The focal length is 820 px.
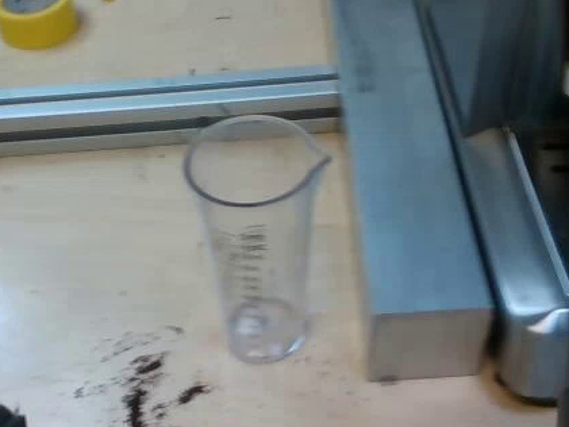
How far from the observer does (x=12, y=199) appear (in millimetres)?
491

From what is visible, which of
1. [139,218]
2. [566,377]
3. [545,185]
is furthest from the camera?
[139,218]

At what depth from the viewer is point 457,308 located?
0.350m

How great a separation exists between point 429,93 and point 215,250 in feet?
0.586

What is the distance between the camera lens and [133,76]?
0.586m

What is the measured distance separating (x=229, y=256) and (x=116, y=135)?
211mm

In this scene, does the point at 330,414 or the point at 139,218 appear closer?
the point at 330,414

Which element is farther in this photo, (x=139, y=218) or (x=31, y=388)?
(x=139, y=218)

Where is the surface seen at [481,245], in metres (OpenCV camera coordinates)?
(0.091, 0.015, 0.381)

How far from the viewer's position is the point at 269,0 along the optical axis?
0.650m

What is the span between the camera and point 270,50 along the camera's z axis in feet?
1.968

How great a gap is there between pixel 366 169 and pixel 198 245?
0.105m

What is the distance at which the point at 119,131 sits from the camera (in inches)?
20.50

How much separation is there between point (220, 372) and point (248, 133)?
4.62 inches

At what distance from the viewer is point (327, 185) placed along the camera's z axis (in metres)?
0.486

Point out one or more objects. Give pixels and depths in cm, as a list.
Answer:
- metal bar (412,216): 39.0 cm

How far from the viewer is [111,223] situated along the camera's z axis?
0.471 m

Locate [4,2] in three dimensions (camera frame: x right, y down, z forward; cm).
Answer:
(-20.6, -15.5, 61.8)
